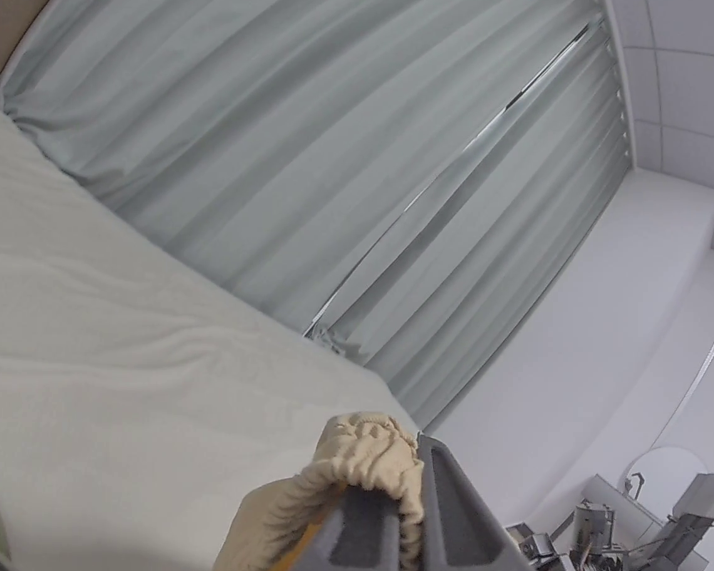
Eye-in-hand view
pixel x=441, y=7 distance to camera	1.0m
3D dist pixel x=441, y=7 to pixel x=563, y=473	2.9m
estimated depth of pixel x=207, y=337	0.8m
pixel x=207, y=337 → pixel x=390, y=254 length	0.9m
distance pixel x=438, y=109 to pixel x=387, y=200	0.4m
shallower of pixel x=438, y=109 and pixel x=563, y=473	pixel x=438, y=109
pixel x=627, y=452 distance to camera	1.8m
